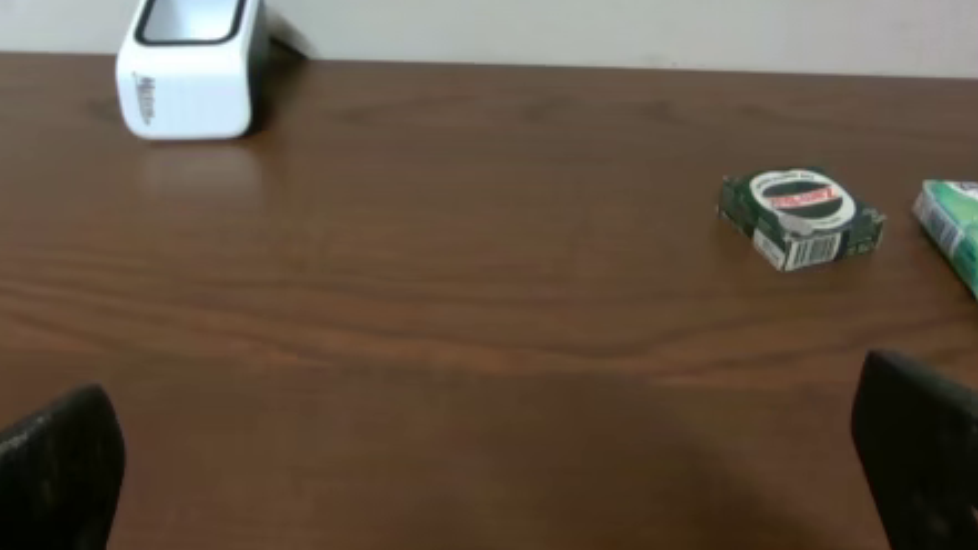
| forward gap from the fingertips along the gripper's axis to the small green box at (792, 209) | 27.3 cm. |
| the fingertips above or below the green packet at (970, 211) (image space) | Below. |
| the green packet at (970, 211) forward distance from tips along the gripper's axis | 26.5 cm. |
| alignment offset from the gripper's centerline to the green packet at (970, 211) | 26.4 cm to the right, 10.5 cm down. |
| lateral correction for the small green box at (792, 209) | Right. |
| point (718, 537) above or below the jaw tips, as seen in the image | Below. |
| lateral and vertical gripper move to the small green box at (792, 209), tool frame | 17.3 cm to the right, 10.7 cm down. |
